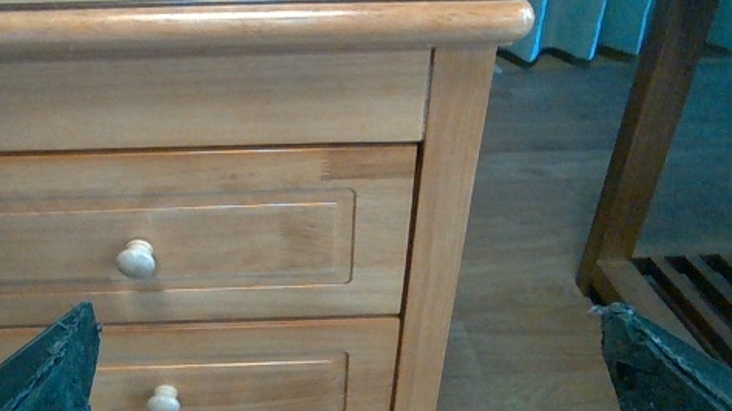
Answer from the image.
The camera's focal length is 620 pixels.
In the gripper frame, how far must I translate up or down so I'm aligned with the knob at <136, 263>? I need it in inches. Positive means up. -7
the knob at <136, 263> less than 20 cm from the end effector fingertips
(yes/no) No
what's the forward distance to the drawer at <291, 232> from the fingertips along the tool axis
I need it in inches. 11
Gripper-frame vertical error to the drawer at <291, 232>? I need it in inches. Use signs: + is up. -7
